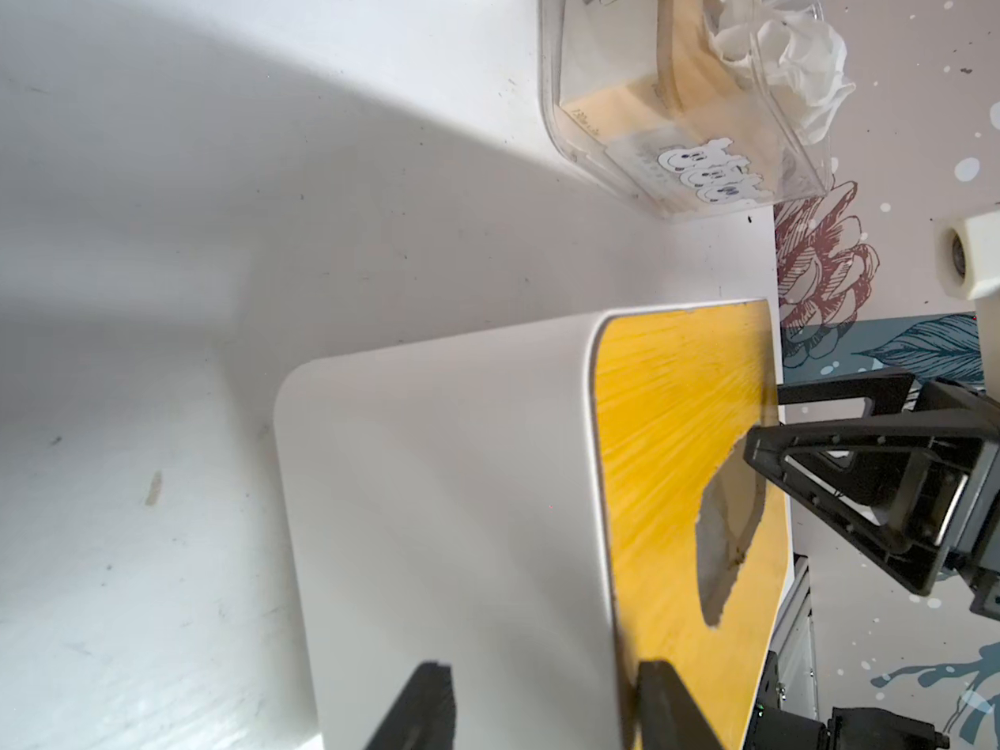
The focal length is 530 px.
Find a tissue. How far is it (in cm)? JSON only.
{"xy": [804, 51], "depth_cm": 23.2}
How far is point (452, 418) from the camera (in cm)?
10.2
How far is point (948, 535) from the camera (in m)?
0.20
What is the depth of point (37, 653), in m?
0.12
